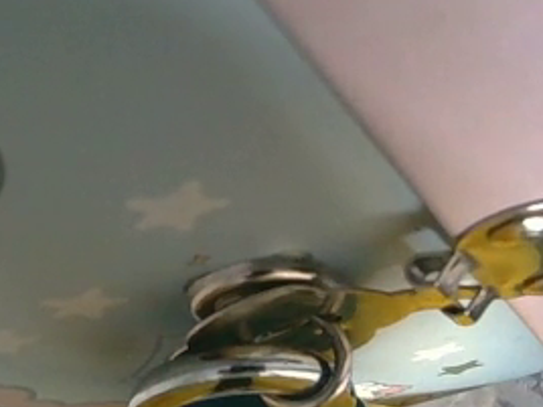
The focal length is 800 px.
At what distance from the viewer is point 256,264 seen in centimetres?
6.7

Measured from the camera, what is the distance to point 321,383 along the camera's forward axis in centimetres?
7.2

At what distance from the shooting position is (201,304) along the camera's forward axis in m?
0.070

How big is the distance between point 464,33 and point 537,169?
0.68 inches

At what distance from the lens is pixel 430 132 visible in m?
0.054

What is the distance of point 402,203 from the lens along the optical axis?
6.1 cm

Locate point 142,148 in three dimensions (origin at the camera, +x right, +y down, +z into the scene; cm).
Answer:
(-0.8, -0.4, 5.1)

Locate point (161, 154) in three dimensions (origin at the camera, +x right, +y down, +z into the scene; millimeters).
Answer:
(-7, -3, 52)

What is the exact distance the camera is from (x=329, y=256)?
6.8cm

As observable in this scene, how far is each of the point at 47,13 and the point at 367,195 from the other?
0.092 feet

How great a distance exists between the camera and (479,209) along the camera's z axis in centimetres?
6.4

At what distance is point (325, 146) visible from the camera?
53 millimetres

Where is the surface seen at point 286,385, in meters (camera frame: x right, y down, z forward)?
(0.001, 0.016, 0.070)

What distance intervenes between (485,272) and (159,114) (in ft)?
0.110

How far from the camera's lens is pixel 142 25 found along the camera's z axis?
0.042m
